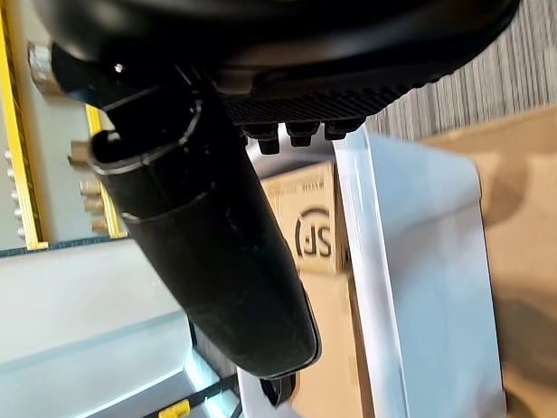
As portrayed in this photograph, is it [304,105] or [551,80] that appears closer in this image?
[304,105]

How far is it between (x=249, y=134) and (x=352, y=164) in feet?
0.58

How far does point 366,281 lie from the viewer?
0.25 m

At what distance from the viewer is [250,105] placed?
71mm

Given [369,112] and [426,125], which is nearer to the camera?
[369,112]

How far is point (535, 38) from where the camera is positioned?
18.56 inches

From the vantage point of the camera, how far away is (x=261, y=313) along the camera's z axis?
7.5 centimetres

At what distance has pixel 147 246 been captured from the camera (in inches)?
2.44

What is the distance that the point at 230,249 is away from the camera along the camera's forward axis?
0.06 m

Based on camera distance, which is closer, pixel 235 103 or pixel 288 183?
pixel 235 103

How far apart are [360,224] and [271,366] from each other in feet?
0.61

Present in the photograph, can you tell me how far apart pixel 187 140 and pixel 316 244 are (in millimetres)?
321

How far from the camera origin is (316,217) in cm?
36.0

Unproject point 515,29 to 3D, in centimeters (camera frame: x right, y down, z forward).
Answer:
(42.0, -31.7, 49.1)

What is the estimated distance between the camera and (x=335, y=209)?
338mm

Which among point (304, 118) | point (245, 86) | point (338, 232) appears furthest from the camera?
point (338, 232)

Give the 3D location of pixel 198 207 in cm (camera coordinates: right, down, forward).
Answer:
(-1.7, 0.0, 5.8)

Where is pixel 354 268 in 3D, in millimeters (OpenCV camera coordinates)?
(69, 54, 247)

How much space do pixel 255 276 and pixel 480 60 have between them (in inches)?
26.87

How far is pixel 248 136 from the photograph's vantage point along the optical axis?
10.1cm

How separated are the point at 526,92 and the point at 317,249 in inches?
18.90

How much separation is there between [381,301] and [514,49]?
54.8 centimetres

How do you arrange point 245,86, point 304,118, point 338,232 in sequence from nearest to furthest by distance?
point 245,86
point 304,118
point 338,232
